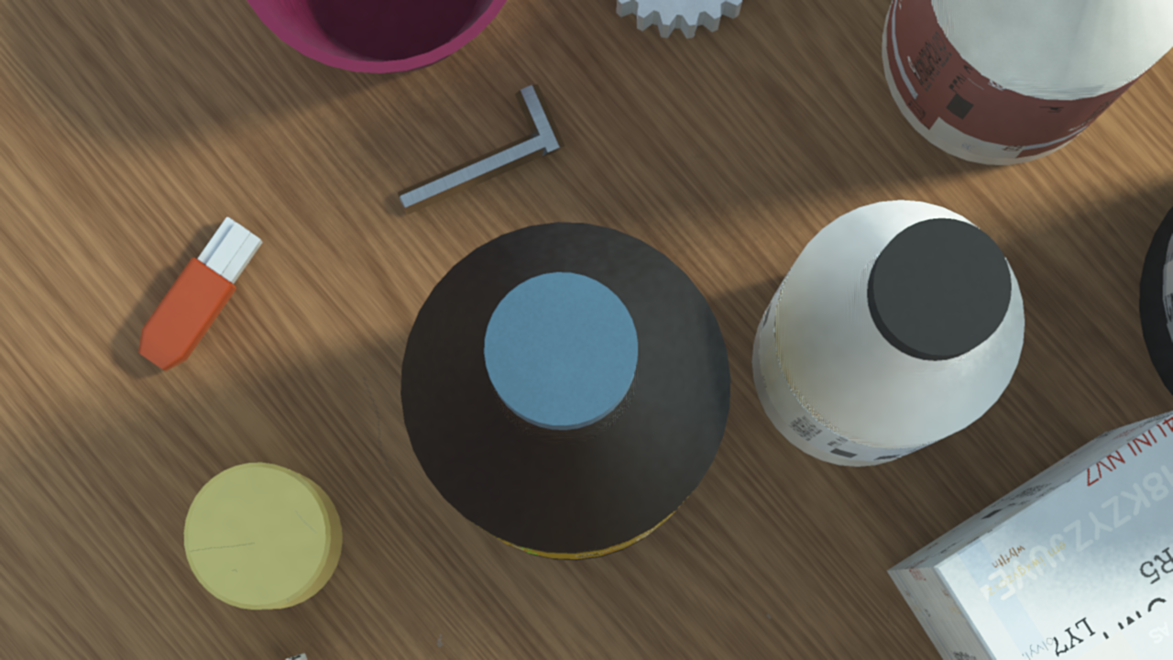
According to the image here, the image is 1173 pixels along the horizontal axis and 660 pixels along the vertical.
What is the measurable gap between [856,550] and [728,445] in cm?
4.7

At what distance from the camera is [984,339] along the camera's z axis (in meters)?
0.71

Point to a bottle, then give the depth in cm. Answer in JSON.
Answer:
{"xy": [888, 334], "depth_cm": 71.8}

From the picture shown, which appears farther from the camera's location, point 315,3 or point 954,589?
point 315,3

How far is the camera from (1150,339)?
0.93 m

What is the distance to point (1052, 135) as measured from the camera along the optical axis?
0.89m

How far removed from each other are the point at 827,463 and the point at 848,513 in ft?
0.05

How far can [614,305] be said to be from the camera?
64.2cm

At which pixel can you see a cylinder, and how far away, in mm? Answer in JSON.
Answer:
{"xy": [262, 536], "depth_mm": 895}

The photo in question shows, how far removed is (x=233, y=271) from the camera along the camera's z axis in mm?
936

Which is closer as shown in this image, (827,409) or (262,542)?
(827,409)

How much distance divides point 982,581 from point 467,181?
21.4cm

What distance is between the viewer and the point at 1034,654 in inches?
31.75

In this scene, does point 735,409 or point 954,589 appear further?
point 735,409

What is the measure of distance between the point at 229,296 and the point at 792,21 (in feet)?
0.59

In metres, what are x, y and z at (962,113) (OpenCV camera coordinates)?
(0.101, -0.058, 0.882)

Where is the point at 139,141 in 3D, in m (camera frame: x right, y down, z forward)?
(-0.129, -0.054, 0.948)

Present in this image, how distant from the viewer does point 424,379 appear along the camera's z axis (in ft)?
2.43

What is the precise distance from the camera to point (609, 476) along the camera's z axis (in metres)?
0.72
